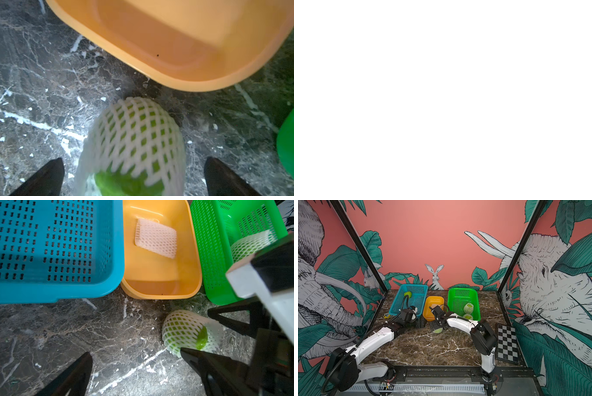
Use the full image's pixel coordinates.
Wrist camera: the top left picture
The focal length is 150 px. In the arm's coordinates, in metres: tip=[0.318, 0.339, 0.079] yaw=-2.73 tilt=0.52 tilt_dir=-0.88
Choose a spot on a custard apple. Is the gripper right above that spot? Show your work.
Custard apple: at (134, 148)
Going straight down, the gripper lands at: (132, 167)
Error right in the image ~ 0.002 m
Error up in the image ~ 0.011 m
Image right, in the arm's axes = (cos(yaw), sin(yaw)) = (cos(-2.73), sin(-2.73)) = (-0.916, -0.400)
Image up, in the arm's axes = (-sin(yaw), cos(yaw)) = (0.400, -0.916)
Move = error right * image right + error up * image up = 0.002 * (-0.916, -0.400) + 0.011 * (0.400, -0.916) = (0.003, -0.011) m
Goal = tip + move = (0.318, 0.339) + (0.003, -0.011) = (0.321, 0.328) m
Distance to move = sqrt(0.003**2 + (-0.011)**2) = 0.011 m
Lined up (within 0.02 m)? 0.011 < 0.02, so yes
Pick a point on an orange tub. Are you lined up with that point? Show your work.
Orange tub: at (191, 85)
Going straight down, the gripper lands at: (132, 167)
Error right in the image ~ 0.036 m
Error up in the image ~ 0.049 m
Image right, in the arm's axes = (cos(yaw), sin(yaw)) = (cos(-2.73), sin(-2.73)) = (-0.916, -0.400)
Image up, in the arm's axes = (-sin(yaw), cos(yaw)) = (0.400, -0.916)
Move = error right * image right + error up * image up = 0.036 * (-0.916, -0.400) + 0.049 * (0.400, -0.916) = (-0.013, -0.059) m
Goal = tip + move = (0.318, 0.339) + (-0.013, -0.059) = (0.305, 0.280) m
Distance to move = sqrt((-0.013)**2 + (-0.059)**2) = 0.060 m
Lined up (within 0.02 m)? 0.060 >= 0.02, so no
